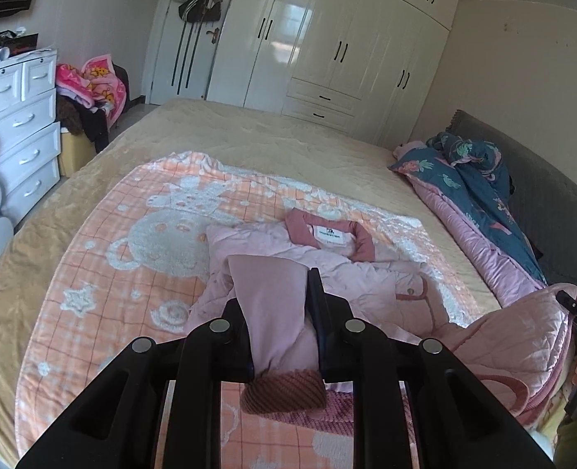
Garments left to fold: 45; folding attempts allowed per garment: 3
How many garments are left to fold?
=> 45 garments
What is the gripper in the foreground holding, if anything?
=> It is holding part of a pink garment.
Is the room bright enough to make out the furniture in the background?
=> Yes, the room is lit well enough to see the furniture clearly.
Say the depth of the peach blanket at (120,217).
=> 18.1 inches.
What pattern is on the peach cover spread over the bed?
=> Checks with white shapes
